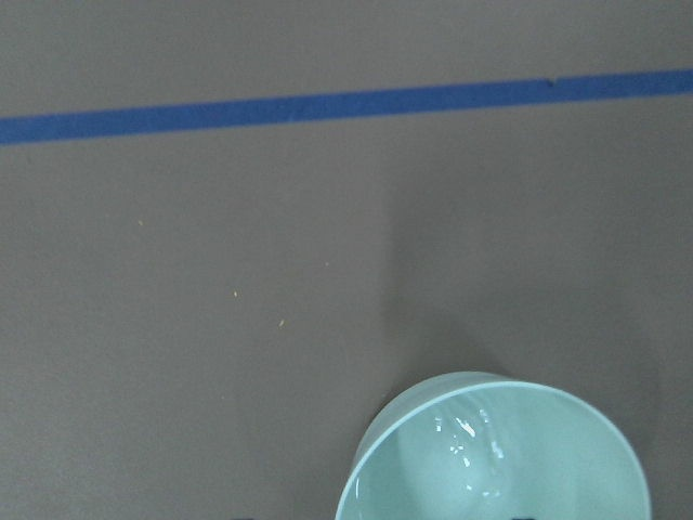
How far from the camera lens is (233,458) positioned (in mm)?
223

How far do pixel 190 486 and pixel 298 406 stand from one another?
2.37 inches

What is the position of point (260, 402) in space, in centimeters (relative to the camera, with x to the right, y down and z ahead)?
(-3.8, 6.2, 22.1)

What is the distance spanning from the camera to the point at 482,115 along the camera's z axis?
21.3 centimetres

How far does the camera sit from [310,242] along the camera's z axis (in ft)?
0.701

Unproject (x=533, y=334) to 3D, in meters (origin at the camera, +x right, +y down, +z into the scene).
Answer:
(0.084, 0.032, 0.226)

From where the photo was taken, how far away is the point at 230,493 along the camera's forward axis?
0.738 feet

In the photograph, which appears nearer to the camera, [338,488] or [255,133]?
[255,133]

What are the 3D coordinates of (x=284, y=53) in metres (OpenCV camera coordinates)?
(-0.025, -0.085, 0.204)

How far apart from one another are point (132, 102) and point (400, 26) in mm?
113

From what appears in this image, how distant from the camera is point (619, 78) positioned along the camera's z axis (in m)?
0.215

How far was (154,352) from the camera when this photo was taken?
0.705 feet

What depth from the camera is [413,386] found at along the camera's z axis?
225 millimetres

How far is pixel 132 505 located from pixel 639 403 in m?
0.235

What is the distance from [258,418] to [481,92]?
6.69 inches

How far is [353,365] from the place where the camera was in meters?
0.222

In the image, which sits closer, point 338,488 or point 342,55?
point 342,55

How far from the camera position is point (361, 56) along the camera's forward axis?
0.677ft

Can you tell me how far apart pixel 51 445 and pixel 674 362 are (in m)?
0.282

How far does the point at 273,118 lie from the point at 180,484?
0.165m

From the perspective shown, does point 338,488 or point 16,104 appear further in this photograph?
point 338,488
